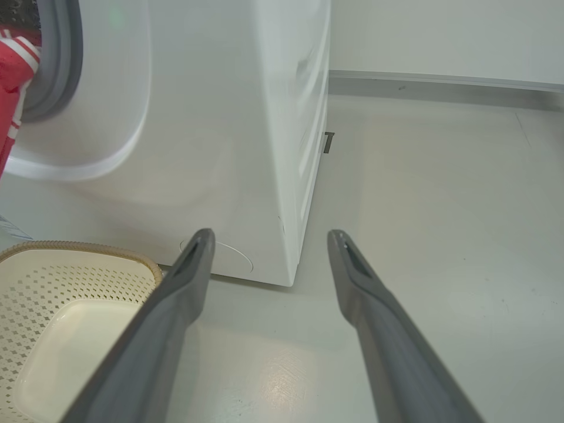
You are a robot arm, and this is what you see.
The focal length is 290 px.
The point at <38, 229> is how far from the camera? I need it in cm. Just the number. 44.5
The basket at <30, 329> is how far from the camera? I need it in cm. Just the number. 39.1
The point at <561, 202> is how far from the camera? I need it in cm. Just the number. 52.8
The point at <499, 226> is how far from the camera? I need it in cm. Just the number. 50.4
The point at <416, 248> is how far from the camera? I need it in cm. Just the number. 48.3
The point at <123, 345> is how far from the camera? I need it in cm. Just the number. 5.8
